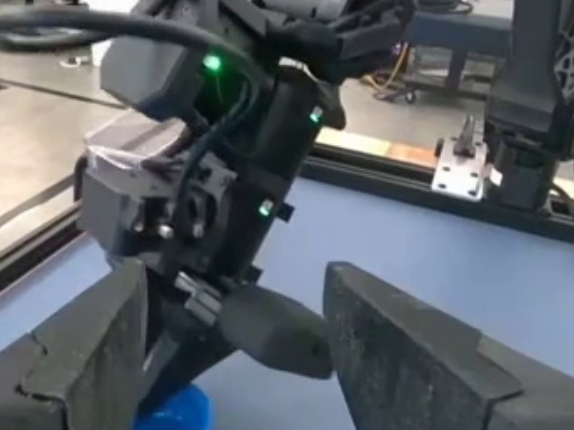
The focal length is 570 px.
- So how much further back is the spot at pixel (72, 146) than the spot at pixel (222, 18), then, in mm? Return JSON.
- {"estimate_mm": 2447}
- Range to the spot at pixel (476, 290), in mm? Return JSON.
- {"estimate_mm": 524}
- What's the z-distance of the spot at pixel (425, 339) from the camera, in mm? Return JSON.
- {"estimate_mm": 78}
